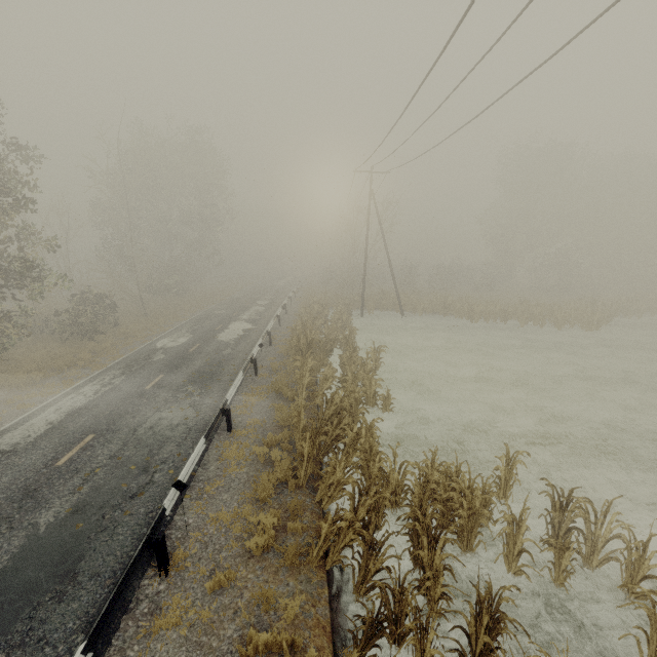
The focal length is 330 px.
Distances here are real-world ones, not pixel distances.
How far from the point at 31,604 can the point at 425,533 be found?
7.08m

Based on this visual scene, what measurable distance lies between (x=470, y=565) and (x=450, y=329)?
20.5 metres

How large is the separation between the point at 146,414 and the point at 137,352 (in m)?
8.88

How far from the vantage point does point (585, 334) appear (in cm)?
2361

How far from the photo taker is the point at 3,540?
6859 millimetres

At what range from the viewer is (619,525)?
6320 millimetres

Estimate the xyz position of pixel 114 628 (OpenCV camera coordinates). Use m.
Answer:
(-3.53, 4.95, 5.42)

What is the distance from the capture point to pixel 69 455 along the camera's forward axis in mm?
9641

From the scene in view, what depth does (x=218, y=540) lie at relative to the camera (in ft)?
23.3

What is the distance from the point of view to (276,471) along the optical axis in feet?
29.5

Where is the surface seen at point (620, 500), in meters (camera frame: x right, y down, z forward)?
(7.78, 4.58, 8.75)

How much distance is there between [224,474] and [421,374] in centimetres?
1168

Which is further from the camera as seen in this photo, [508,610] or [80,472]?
[80,472]

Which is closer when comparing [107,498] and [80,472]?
[107,498]

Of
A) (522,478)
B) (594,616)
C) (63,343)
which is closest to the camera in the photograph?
(594,616)

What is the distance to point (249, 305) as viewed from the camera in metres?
33.7

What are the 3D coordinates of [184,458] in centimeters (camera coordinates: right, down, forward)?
(-421, 379, 959)

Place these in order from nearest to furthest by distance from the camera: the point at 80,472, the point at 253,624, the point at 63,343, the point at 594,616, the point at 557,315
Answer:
the point at 253,624 → the point at 594,616 → the point at 80,472 → the point at 63,343 → the point at 557,315

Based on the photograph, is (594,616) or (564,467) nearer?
(594,616)

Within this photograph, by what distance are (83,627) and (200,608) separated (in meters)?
1.79

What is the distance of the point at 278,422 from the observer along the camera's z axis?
466 inches
